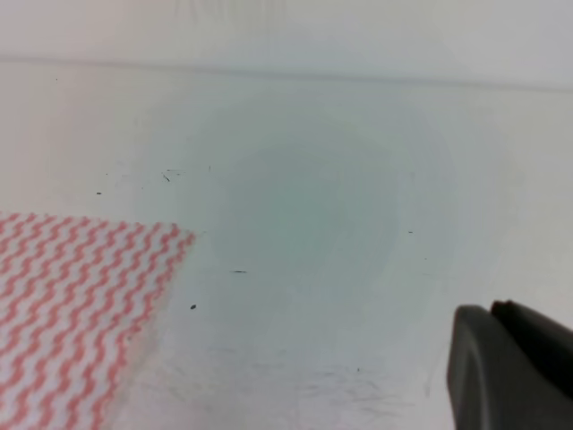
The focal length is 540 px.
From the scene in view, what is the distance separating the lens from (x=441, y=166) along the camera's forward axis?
0.502 meters

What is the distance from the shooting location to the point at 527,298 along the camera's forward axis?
352 mm

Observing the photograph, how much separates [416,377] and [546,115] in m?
0.426

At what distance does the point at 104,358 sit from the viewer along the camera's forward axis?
0.305 metres

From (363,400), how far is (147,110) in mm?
430

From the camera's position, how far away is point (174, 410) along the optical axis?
0.277 m

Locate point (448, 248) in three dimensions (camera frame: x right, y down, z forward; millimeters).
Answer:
(124, 13, 396)

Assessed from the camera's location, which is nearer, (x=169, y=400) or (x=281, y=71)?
(x=169, y=400)

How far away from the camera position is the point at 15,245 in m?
0.391

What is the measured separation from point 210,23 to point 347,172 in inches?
11.61

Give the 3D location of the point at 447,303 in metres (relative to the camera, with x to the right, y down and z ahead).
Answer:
(0.108, 0.046, 0.348)

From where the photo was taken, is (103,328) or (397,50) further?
(397,50)

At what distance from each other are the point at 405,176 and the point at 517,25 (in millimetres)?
271

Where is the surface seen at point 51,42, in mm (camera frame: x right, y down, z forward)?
(-283, -238, 693)

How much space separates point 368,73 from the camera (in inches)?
26.45

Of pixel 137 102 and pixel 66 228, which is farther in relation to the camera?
pixel 137 102

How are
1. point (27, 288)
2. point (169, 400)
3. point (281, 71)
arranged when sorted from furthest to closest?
point (281, 71)
point (27, 288)
point (169, 400)

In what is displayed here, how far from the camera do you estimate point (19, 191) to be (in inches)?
17.93

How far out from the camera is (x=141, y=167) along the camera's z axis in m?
0.496

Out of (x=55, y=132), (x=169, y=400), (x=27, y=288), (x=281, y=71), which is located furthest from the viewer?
(x=281, y=71)

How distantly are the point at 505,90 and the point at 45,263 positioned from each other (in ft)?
1.825

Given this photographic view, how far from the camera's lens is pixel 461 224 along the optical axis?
423mm

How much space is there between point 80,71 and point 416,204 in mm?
481
